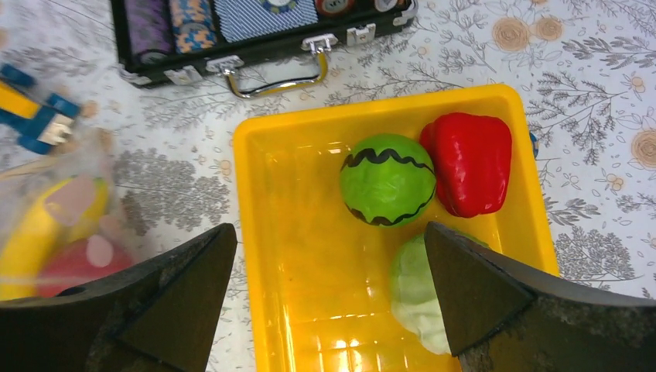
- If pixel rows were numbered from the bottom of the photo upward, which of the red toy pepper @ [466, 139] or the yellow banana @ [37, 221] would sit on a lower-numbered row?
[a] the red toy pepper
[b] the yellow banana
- [b]
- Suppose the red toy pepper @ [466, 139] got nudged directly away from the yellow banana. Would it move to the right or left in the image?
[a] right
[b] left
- [a]
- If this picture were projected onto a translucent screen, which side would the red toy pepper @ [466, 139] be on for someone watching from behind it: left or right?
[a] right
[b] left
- [b]
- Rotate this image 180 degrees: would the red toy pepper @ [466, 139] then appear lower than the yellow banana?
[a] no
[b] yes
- [b]
